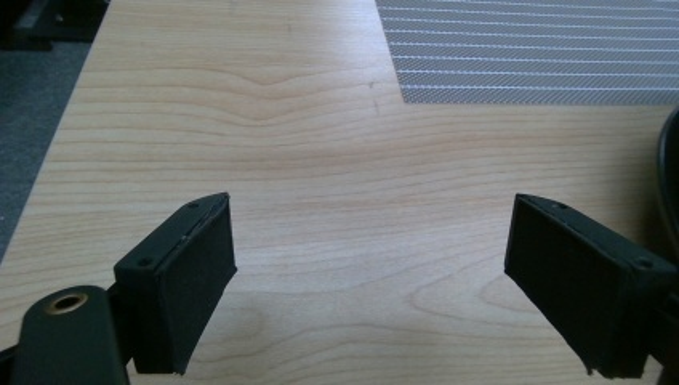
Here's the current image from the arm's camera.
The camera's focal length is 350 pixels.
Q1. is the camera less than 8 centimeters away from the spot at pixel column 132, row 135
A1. no

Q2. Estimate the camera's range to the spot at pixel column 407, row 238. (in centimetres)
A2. 14.4

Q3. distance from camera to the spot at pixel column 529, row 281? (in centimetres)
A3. 8.7

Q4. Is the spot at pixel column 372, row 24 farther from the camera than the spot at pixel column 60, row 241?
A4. yes

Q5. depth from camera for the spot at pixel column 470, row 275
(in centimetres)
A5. 13.8

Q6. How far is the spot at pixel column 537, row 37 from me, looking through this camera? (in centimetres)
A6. 23.2

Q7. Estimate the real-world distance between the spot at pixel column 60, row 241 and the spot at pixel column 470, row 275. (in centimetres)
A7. 15.7

